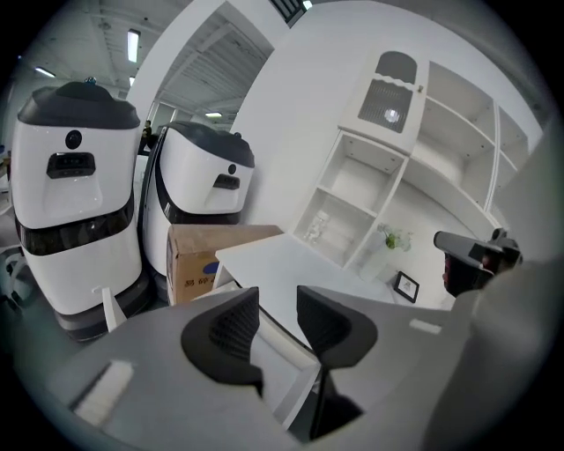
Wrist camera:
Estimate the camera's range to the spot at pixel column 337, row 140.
45.4 cm

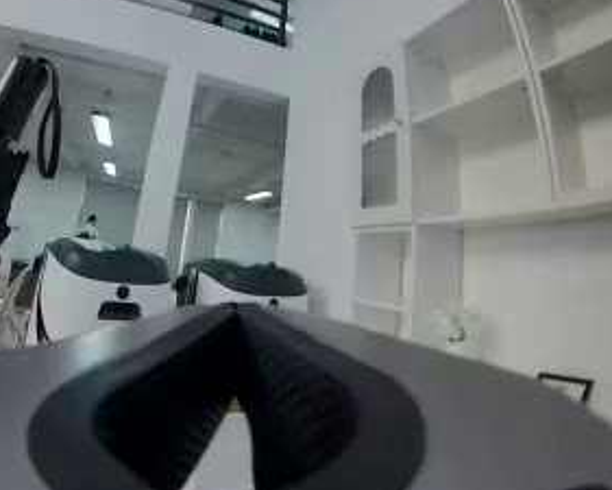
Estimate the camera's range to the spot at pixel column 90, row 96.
288.8 cm

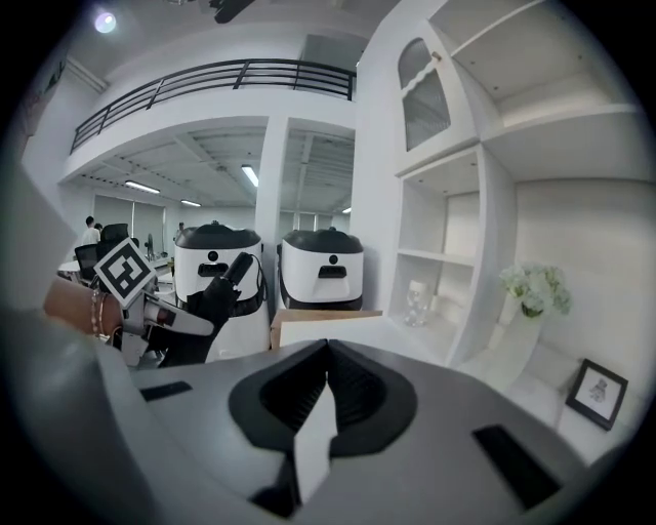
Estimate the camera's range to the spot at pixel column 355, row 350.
8.9 cm

